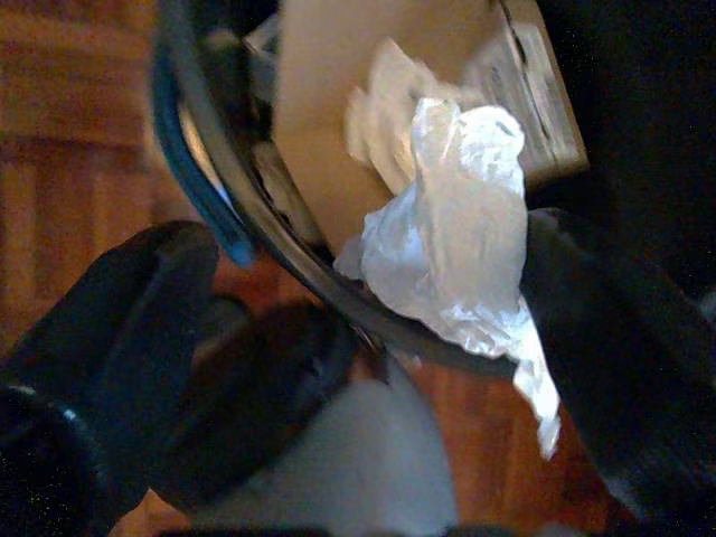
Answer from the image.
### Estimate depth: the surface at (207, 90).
Approximately 0.140 metres

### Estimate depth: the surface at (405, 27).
Approximately 0.308 metres

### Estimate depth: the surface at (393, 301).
Approximately 0.113 metres

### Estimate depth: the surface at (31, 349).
Approximately 0.058 metres

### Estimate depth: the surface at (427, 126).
Approximately 0.100 metres

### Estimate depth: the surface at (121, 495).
Approximately 0.063 metres

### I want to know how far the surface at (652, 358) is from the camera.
Approximately 0.062 metres

